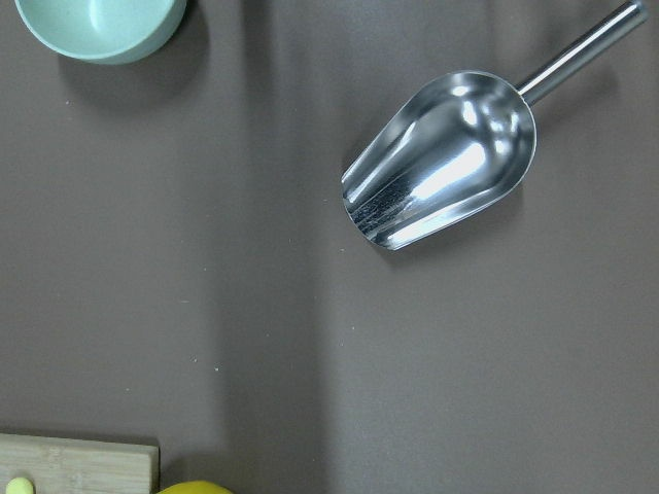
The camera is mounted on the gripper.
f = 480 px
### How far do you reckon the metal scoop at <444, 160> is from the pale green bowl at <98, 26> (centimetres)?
31.1 centimetres.

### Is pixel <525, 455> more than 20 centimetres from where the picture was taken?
Yes.

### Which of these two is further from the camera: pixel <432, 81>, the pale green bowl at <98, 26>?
The pale green bowl at <98, 26>.

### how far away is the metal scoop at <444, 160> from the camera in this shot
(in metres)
0.356 metres.

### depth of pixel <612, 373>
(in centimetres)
36.9 centimetres.

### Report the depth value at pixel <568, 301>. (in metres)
0.372 metres.

